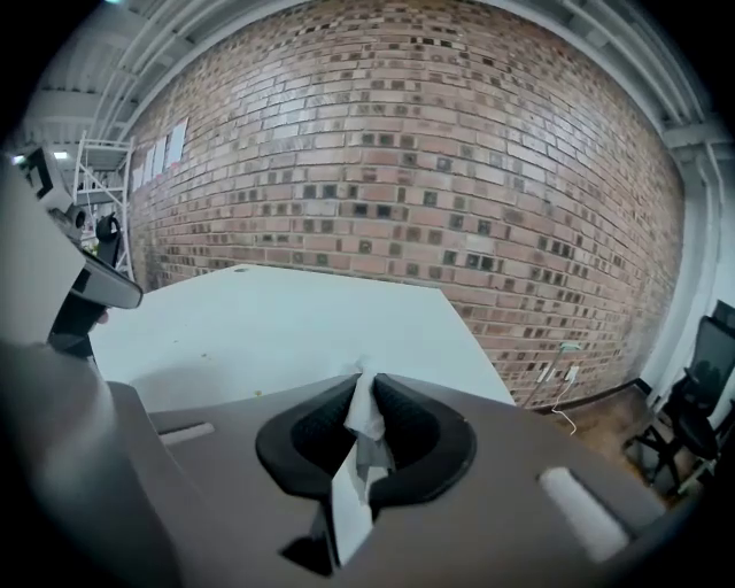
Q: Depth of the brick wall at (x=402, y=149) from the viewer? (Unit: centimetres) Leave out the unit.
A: 46.3
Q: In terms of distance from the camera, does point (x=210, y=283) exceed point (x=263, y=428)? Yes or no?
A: yes
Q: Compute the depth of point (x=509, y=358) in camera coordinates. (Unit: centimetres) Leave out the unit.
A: 61.9
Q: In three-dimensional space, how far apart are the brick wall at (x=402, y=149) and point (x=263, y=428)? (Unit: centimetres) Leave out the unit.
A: 66.2
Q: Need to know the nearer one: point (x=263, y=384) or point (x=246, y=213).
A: point (x=263, y=384)
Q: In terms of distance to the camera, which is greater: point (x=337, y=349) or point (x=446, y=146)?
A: point (x=446, y=146)
